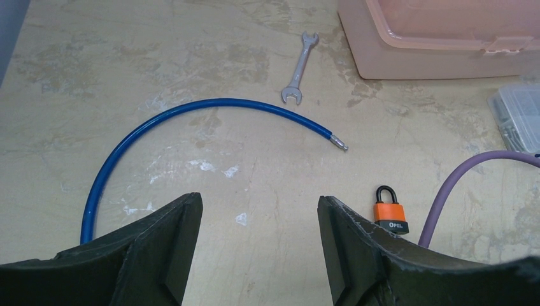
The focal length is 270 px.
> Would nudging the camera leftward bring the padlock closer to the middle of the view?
No
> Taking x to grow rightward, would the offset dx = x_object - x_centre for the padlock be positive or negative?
Positive
